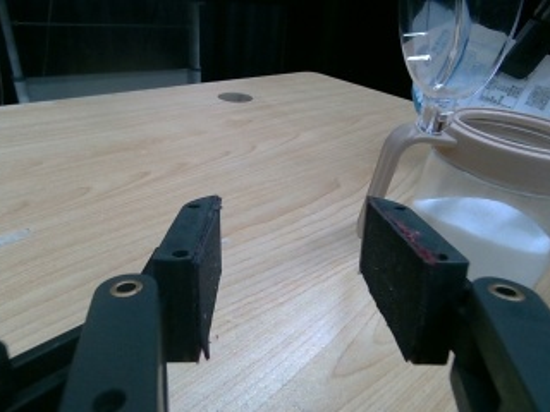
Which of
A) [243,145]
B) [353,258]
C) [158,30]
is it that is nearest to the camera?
[353,258]

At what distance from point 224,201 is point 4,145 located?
21.9cm

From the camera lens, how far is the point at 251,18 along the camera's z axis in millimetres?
1877

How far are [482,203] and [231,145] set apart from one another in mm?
248

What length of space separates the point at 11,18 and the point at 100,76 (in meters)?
0.355

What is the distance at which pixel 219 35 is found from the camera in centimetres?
185.5

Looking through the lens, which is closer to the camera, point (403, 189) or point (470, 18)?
point (470, 18)

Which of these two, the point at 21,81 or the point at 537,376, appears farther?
the point at 21,81

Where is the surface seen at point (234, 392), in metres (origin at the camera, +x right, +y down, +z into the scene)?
(-0.017, 0.078, 0.155)

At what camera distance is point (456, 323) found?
7.3 centimetres

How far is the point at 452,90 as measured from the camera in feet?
0.571

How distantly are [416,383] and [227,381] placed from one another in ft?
0.277

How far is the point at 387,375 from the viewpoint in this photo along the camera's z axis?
0.561 feet

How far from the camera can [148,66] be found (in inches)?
64.78

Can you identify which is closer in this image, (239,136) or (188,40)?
(239,136)

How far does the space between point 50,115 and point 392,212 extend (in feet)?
1.383

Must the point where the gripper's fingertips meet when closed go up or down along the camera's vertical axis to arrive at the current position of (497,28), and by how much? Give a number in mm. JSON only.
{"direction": "up", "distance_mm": 82}

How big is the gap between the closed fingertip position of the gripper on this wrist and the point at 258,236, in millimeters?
139

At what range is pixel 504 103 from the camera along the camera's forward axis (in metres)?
0.315

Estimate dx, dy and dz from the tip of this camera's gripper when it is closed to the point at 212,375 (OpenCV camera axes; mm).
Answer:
(-31, 66, 47)

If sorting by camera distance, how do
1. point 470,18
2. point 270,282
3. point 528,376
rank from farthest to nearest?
1. point 270,282
2. point 470,18
3. point 528,376

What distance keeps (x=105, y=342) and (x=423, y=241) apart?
6.4 cm

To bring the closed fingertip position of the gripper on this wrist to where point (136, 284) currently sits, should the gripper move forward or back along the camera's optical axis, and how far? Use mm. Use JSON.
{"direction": "back", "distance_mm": 46}

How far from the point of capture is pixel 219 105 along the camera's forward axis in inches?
19.19

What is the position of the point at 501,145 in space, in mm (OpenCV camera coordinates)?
(102, -28, 173)

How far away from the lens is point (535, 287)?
0.237 meters

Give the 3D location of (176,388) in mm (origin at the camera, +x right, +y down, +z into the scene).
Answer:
(-41, 76, 153)
